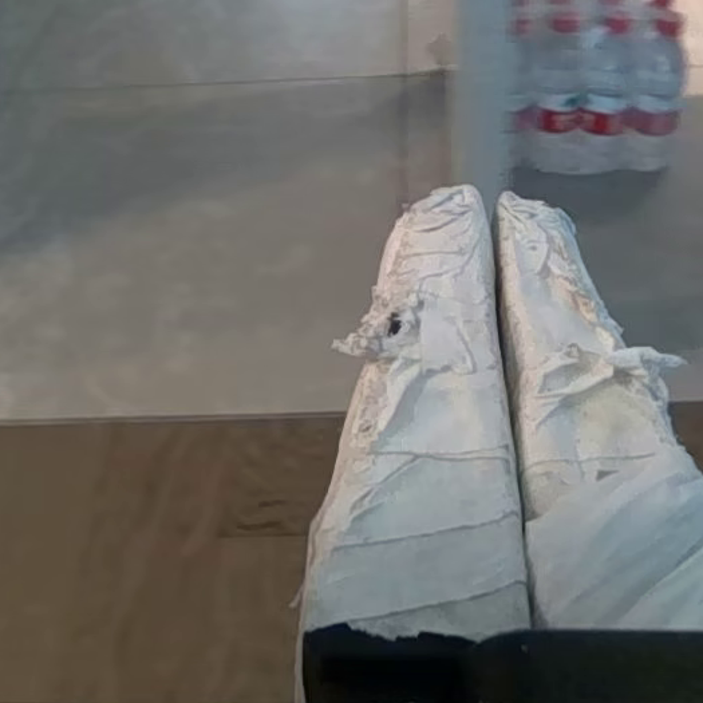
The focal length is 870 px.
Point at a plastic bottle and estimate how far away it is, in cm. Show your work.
Position in the image: (660, 64)
Endpoints: (648, 170), (665, 14)
Size in the image = sqrt((665 - 648)^2 + (170 - 14)^2) = 157 px
Actual size: about 20.4 cm
Depth = focal length * actual size / size in the image = 870 * 20.4 / 157 = 113.0 cm
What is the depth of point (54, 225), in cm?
113.9
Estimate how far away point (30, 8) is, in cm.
155.0
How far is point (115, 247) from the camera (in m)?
1.106
